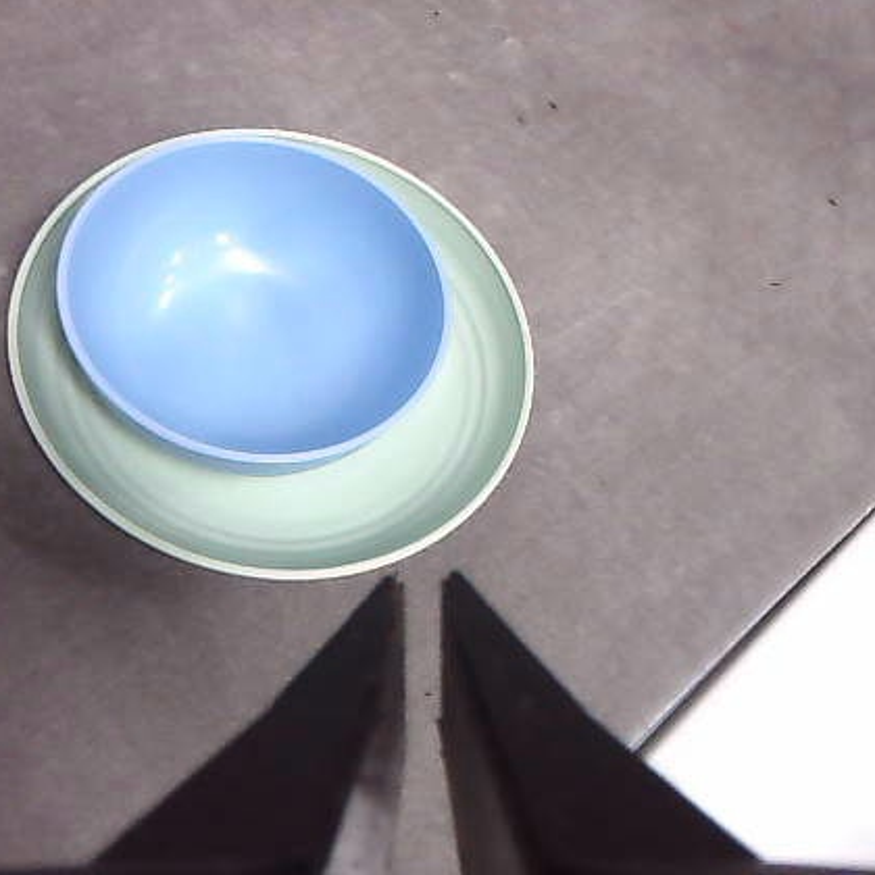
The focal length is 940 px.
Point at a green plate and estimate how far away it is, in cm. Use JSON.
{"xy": [351, 515], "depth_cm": 35.7}
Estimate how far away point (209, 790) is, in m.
0.076
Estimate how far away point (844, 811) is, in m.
0.359
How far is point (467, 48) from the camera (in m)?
0.506
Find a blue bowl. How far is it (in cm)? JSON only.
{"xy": [253, 296], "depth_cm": 39.7}
